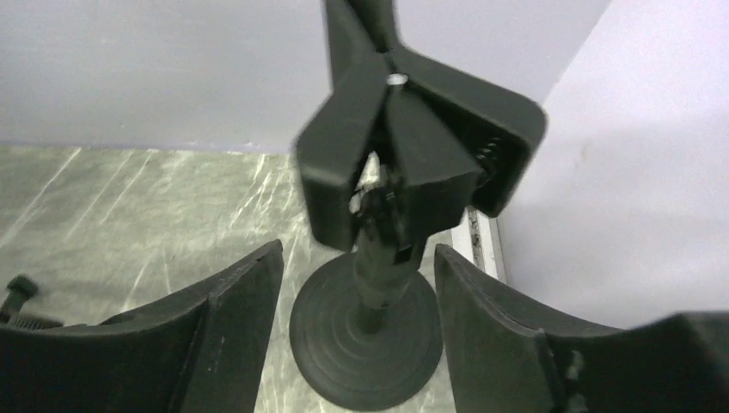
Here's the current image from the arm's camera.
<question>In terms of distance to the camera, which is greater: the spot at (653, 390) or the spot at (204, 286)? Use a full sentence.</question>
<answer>Checking the spot at (653, 390) against the spot at (204, 286), the farther from the camera turns out to be the spot at (204, 286).</answer>
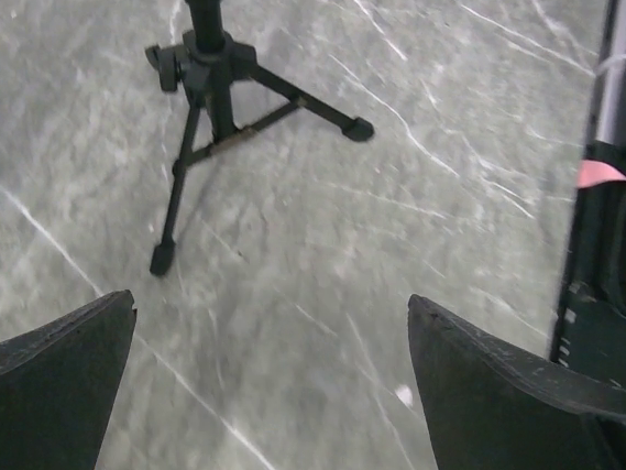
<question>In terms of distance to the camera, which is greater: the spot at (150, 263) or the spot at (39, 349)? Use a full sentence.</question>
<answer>Checking the spot at (150, 263) against the spot at (39, 349), the farther from the camera turns out to be the spot at (150, 263).</answer>
